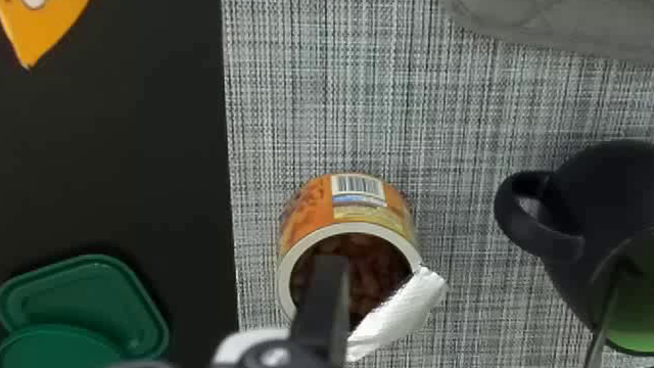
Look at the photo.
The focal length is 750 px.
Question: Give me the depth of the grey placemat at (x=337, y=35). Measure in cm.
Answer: 42

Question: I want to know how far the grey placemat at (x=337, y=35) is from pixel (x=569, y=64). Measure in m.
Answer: 0.14

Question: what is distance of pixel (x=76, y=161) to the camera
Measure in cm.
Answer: 45

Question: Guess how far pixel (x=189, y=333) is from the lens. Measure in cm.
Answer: 52

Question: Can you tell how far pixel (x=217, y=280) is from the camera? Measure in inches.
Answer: 19

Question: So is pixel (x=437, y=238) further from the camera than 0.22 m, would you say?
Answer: Yes

